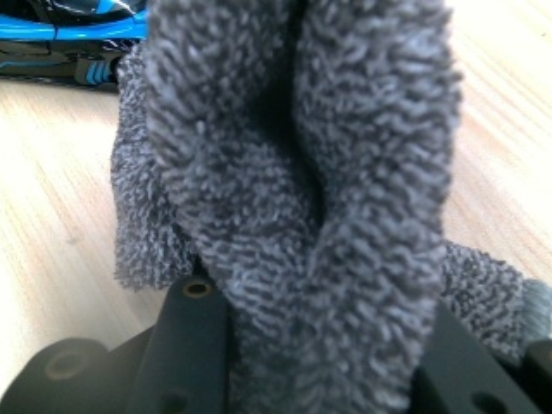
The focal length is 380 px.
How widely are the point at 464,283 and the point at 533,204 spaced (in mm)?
55

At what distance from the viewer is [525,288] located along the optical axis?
0.10m

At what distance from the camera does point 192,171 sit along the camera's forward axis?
0.07m

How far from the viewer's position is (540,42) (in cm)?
16.1

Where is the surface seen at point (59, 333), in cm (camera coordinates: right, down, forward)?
(-6.6, 3.9, 10.9)

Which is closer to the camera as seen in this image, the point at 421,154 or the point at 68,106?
the point at 421,154

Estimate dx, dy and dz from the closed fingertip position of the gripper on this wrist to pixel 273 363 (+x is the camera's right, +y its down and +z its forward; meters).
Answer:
(0.000, 0.022, -0.039)

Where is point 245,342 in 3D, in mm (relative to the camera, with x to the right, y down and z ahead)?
(-6, 27, 74)

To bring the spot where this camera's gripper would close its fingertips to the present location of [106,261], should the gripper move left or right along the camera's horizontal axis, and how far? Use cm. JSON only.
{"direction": "left", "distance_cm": 5.4}

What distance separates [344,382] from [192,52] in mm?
59

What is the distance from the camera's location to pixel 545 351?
65mm

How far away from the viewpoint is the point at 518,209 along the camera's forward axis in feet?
0.44

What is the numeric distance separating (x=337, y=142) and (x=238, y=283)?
33 mm

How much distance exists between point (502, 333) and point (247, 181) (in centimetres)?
7.5

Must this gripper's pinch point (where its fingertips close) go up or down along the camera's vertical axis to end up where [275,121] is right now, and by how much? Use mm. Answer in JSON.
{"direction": "up", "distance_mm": 25}

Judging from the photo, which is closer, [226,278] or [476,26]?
[226,278]

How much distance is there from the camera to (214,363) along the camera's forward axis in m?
0.06

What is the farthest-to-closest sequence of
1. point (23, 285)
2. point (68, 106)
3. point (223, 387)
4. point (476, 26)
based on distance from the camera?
point (476, 26), point (68, 106), point (23, 285), point (223, 387)

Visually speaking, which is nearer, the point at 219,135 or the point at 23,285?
the point at 219,135

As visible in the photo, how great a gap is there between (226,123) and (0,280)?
0.326 feet

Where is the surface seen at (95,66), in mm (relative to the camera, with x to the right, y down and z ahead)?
(-65, -51, 130)

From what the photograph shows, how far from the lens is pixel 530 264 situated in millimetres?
127

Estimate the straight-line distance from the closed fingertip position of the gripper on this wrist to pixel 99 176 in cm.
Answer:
6.6

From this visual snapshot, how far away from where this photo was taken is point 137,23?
0.383ft

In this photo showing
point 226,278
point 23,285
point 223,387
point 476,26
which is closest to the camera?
point 223,387

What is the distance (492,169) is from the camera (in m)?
0.14
